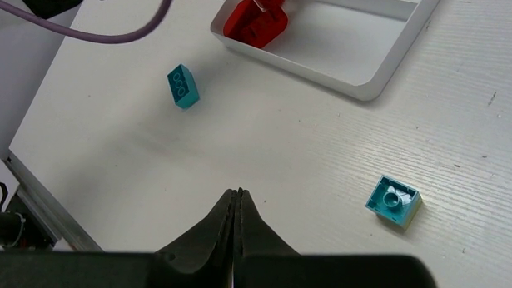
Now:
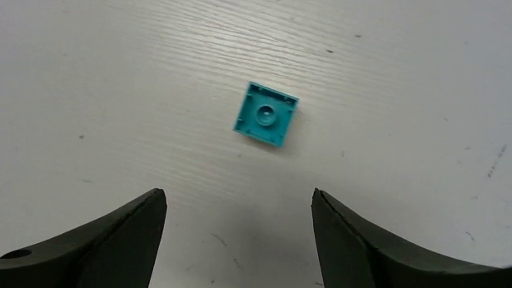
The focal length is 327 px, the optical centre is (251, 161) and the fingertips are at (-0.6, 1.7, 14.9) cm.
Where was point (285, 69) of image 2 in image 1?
[417, 175]
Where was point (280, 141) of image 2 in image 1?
[400, 220]
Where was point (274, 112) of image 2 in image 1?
[398, 199]
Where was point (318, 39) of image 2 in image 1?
[447, 156]
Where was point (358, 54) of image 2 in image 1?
[482, 170]
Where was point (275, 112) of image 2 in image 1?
[399, 199]
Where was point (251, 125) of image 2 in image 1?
[380, 206]
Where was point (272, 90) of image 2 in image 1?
[398, 182]
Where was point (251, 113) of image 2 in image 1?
[381, 197]
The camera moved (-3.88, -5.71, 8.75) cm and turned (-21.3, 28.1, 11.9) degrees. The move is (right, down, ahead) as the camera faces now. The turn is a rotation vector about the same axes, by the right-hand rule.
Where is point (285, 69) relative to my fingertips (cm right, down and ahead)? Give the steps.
Same point in image 1: (417, 175)
Lens distortion: small
Corrected for the turn = (417, 175) rotated by (21.3, -28.1, -11.9) degrees = (235, 36)
Shift in x = 235 - 285 = -50 px
Pixels from centre = 235 - 251 = -16 px
Depth = (focal length * move right - pixels from centre * move ahead) / shift = (327 * (-3.88) - (-16) * 8.75) / (-50) = (-1268.76 - (-140)) / (-50) = -1128.76 / (-50) = 22.6 cm
Right of the camera = (x - centre x) * depth / focal length = (285 - 251) * 22.6 / 327 = 2.3 cm
Down from the camera = (y - centre y) * depth / focal length = (69 - 161) * 22.6 / 327 = -6.4 cm
From the fingertips = (right, down, depth) - fingertips = (2.3, -6.4, 22.6) - (-0.6, 1.7, 14.9) = (2.9, -8.1, 7.7) cm
Between the fingers? no
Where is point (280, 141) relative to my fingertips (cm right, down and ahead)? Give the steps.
Same point in image 1: (400, 220)
Lens distortion: small
Corrected for the turn = (400, 220) rotated by (21.3, -28.1, -11.9) degrees = (226, 82)
Shift in y = 82 - 141 = -59 px
Pixels from centre = 82 - 161 = -79 px
Depth = (focal length * move down - pixels from centre * move ahead) / shift = (327 * (-5.71) - (-79) * 8.75) / (-59) = (-1867.17 - (-691.25)) / (-59) = -1175.92 / (-59) = 19.9 cm
Right of the camera = (x - centre x) * depth / focal length = (280 - 251) * 19.9 / 327 = 1.8 cm
Down from the camera = (y - centre y) * depth / focal length = (141 - 161) * 19.9 / 327 = -1.2 cm
From the fingertips = (right, down, depth) - fingertips = (1.8, -1.2, 19.9) - (-0.6, 1.7, 14.9) = (2.4, -2.9, 5.0) cm
Between the fingers? no
